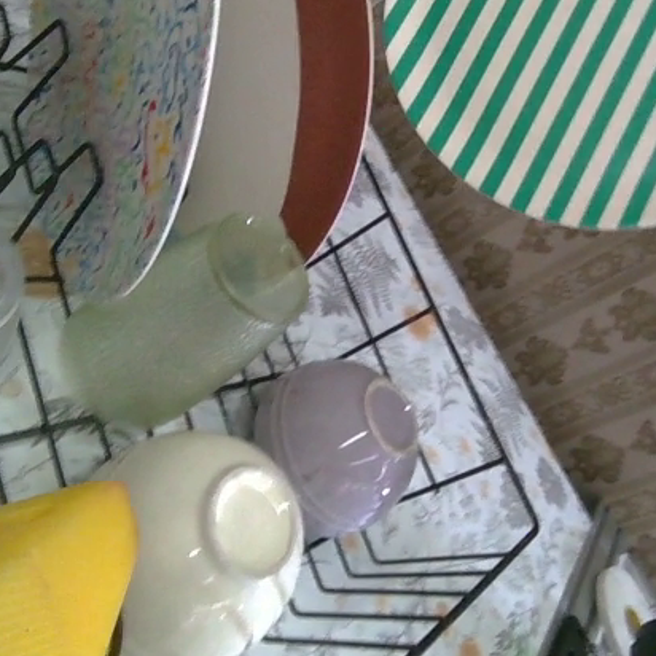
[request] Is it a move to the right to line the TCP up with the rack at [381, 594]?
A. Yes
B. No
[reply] B.
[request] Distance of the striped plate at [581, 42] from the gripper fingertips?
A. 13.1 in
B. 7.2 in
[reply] A.
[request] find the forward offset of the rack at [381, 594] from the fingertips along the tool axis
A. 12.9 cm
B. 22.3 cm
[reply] B.
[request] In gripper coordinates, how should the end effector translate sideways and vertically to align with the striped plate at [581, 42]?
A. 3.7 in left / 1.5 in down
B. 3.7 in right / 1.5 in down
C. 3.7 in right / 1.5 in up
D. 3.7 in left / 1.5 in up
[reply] C.
